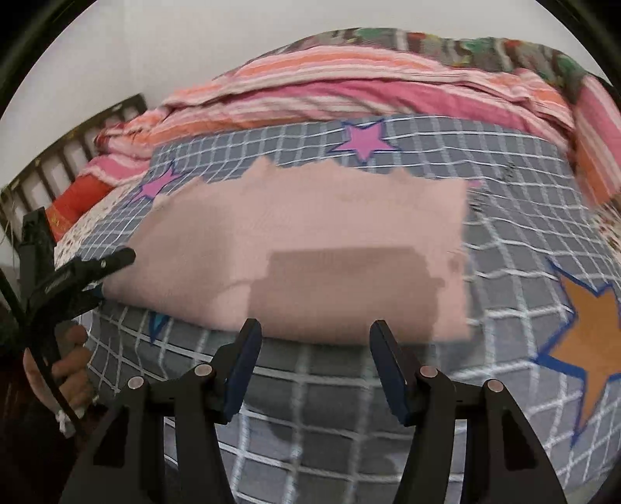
Relative to the camera, the blanket at (516,240) sits at a depth of 17.7 cm.
The camera sees point (327,88) at a depth of 38.9 cm.
Along the camera's viewing axis, point (357,111) is 40.4 cm out.
Point (367,312) lies at roughly 14.5 cm from the camera.
Checking point (415,391) against point (238,95), the farther from the camera turns out to be point (238,95).
Going straight from point (367,312) to the blanket at (516,240) covers 18.1 cm.
